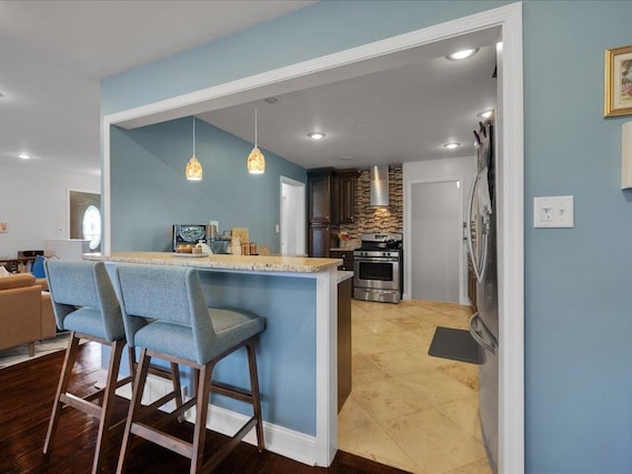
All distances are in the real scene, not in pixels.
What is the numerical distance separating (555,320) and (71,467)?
7.79ft

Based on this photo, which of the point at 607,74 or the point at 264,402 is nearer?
the point at 607,74

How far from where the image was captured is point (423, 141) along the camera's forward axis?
4183mm

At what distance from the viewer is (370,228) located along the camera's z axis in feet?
19.4

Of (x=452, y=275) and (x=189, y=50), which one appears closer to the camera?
(x=189, y=50)

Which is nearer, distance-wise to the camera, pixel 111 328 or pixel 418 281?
pixel 111 328

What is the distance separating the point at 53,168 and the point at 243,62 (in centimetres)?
650

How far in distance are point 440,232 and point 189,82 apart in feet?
15.2

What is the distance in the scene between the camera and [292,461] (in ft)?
5.38

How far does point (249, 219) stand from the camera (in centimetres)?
415

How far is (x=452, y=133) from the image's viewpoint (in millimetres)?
3869

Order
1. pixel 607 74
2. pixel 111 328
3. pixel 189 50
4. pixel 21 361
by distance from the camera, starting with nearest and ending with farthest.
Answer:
pixel 607 74
pixel 111 328
pixel 189 50
pixel 21 361

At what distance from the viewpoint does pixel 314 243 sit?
18.8 feet

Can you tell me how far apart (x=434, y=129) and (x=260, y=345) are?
320 centimetres

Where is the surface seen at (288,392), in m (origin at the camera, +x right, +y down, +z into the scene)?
(-0.16, 0.87, 1.72)

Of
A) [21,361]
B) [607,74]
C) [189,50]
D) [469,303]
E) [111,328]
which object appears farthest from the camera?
[469,303]

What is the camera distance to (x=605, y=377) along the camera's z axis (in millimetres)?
1167

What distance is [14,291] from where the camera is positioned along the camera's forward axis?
9.17 feet

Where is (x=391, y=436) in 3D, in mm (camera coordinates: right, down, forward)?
(448, 1197, 1861)

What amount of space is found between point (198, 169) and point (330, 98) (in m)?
1.31

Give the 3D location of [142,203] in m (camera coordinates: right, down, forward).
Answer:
(-1.52, -0.29, 2.62)

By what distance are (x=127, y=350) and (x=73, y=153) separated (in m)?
4.37

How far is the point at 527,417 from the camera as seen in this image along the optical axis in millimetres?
1255
